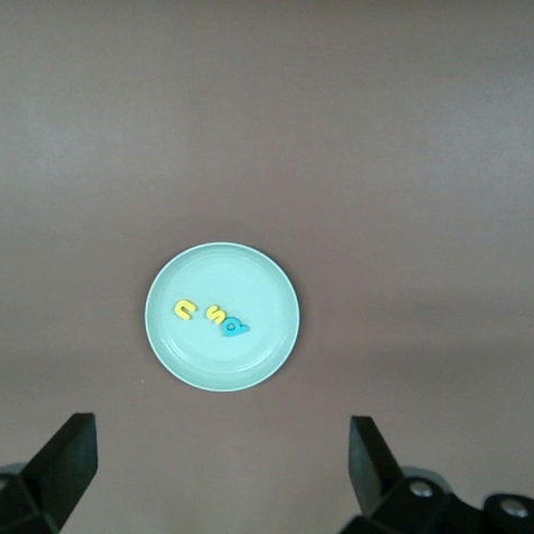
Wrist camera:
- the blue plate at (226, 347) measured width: 199 mm
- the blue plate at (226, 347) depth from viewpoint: 581 mm
